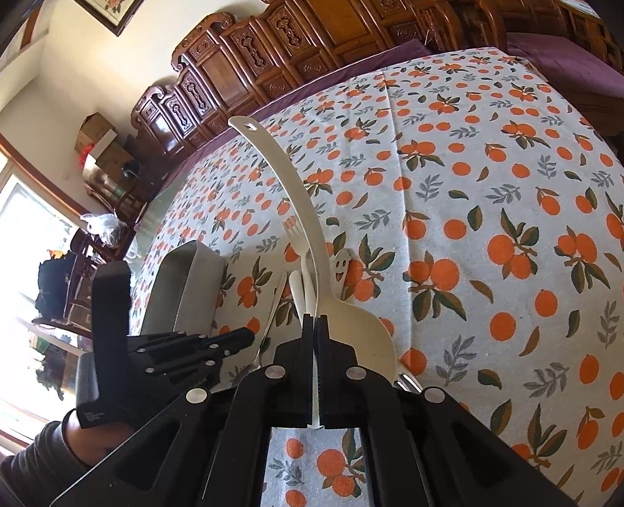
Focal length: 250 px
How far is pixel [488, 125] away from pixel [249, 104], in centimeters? My estimate is 134 centimeters.
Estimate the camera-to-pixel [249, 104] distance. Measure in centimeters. Maybe 122 centimeters.
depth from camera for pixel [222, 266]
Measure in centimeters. I'd estimate 35 centimeters.
